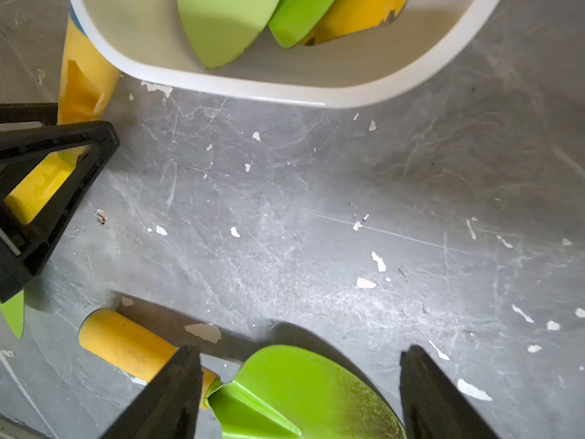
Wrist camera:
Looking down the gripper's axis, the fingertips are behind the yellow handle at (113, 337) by 75 mm.
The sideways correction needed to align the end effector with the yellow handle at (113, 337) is 113 mm to the left.
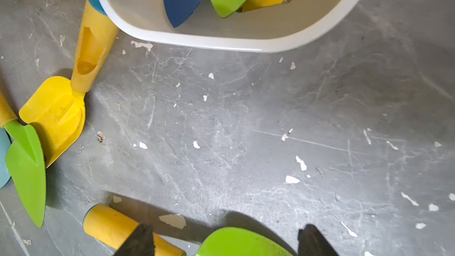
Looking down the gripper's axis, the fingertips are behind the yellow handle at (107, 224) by 85 mm.
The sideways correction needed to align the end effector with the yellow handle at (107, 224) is 97 mm to the left.
